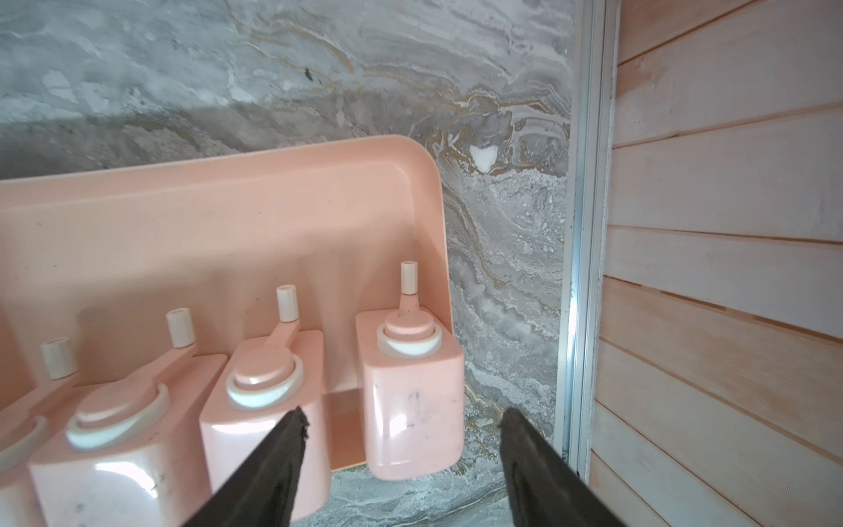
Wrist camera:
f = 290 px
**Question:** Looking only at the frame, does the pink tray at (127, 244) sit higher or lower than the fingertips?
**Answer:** In the frame, the pink tray at (127, 244) appears higher than the fingertips.

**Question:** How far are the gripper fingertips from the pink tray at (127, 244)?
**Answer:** 19.8 cm from the fingertips.

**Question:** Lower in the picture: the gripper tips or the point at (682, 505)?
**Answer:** The point at (682, 505) is lower in the picture.

